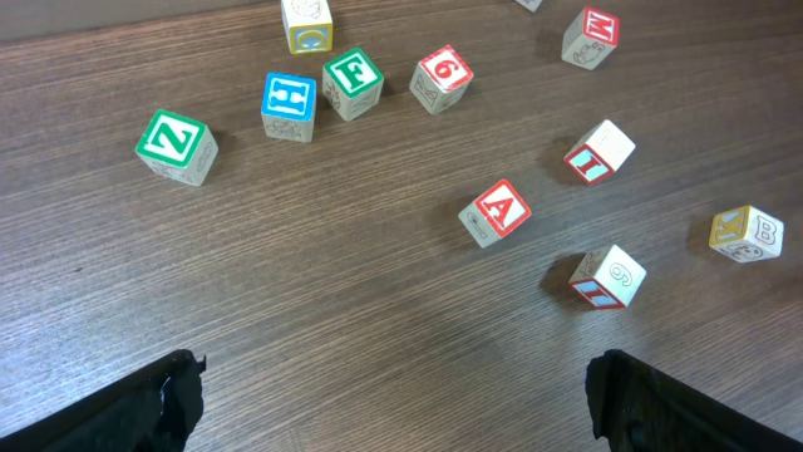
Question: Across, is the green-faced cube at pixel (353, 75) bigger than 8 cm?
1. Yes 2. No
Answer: 2.

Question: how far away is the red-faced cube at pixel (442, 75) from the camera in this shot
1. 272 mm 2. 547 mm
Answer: 1.

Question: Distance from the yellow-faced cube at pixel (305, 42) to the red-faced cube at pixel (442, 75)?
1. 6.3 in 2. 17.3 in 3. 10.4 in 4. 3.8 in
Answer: 4.

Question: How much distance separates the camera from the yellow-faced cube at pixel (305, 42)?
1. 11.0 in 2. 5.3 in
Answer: 1.

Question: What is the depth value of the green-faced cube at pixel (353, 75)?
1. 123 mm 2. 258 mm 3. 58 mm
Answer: 2.

